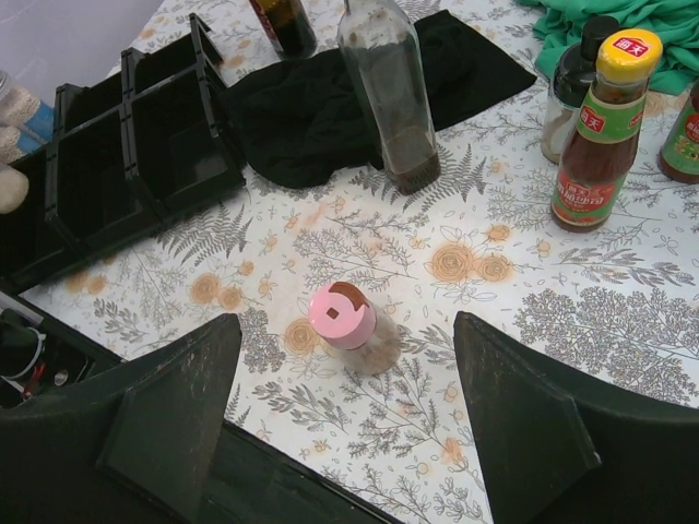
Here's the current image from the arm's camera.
Operator: If the pink-lidded shaker at pixel [357, 328] and the yellow lid at pixel [629, 55] were packed in a box in reverse order from how the photo shows them, which side would the yellow lid at pixel [629, 55] be on, left or right?
Robot: Left
Operator: Which half of the photo should I crop off to remove the yellow lid at pixel [629, 55], right or left?
Robot: Right
